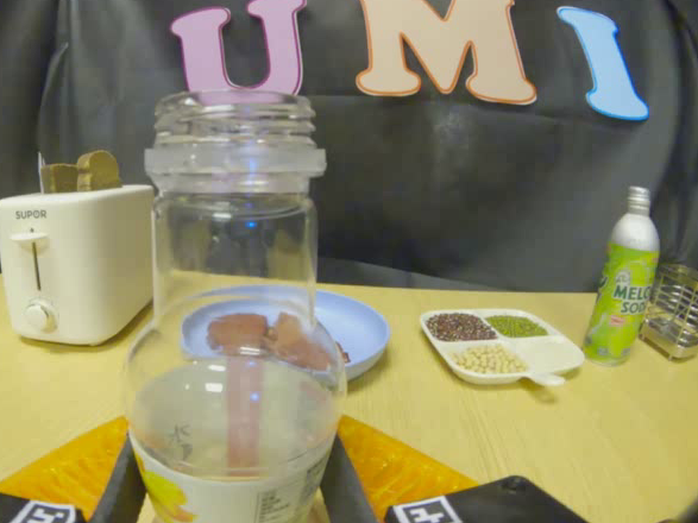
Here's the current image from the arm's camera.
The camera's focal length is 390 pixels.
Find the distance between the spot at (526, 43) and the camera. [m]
0.583 m, roughly.

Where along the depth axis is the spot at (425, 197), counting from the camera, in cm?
68.4 cm or so.

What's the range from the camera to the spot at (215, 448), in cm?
Roughly 8.1 cm from the viewpoint.

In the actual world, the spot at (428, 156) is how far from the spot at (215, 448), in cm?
The distance is about 66.4 cm.

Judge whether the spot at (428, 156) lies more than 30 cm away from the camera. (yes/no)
yes

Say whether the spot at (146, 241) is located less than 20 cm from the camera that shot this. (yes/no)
no

